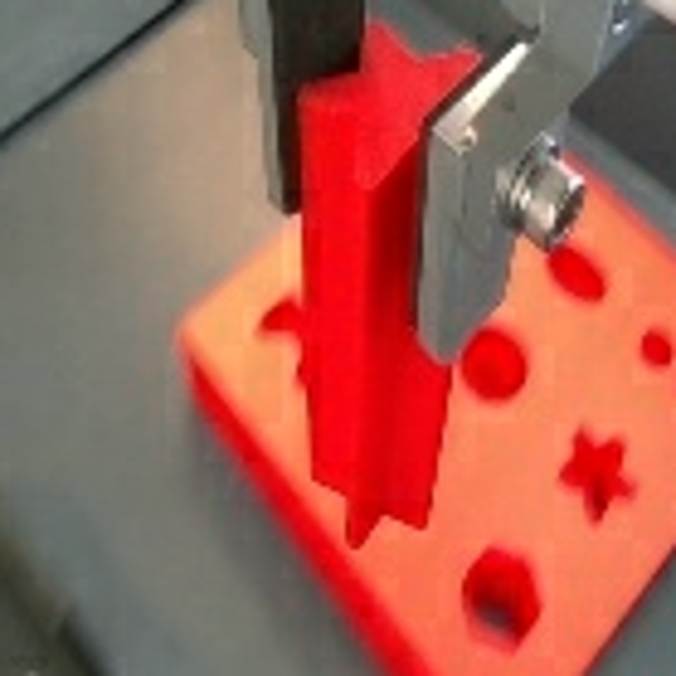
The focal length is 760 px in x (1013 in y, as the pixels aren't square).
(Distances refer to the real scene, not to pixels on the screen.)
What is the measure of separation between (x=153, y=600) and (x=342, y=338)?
263mm

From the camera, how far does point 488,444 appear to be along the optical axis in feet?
1.202

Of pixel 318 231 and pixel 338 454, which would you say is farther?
pixel 338 454

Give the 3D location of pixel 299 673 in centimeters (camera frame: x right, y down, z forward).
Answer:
(-1.9, 12.4, 36.6)

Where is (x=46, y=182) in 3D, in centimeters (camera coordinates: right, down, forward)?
(-19.5, -7.8, 51.2)

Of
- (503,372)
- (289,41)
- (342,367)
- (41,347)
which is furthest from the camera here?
(41,347)

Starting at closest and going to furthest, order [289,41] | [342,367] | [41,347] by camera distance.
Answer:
1. [289,41]
2. [342,367]
3. [41,347]

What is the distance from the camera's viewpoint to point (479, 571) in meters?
0.356

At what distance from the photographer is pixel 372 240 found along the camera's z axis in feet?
0.458

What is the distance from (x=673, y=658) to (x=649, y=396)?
0.099 meters

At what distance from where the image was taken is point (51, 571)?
390 mm

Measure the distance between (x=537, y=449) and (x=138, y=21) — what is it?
1.287 ft

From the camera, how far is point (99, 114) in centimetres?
54.1

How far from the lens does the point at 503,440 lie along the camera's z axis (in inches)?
14.48

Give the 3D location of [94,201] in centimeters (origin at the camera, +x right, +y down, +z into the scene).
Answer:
(-16.0, -6.7, 50.4)

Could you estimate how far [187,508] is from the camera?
40.6cm

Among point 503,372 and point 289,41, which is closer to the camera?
point 289,41

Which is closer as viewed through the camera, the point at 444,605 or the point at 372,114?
the point at 372,114

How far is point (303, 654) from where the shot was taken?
371mm

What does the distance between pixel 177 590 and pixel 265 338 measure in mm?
108

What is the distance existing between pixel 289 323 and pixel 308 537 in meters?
0.090

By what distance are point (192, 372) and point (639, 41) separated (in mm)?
314

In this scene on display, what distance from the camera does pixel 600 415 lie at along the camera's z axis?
375mm
